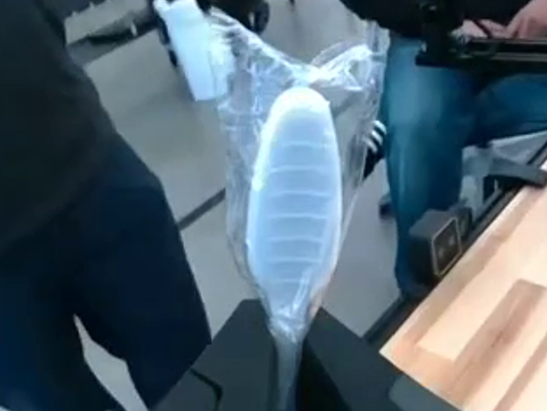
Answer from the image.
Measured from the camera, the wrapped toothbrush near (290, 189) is 4 inches away.
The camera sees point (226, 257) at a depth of 82 inches.
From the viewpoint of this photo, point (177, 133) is 119 inches away.
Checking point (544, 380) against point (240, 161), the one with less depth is point (240, 161).
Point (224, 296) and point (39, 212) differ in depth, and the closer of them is point (39, 212).
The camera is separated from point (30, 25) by 26 inches.
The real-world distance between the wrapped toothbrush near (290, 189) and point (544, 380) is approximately 16 inches.
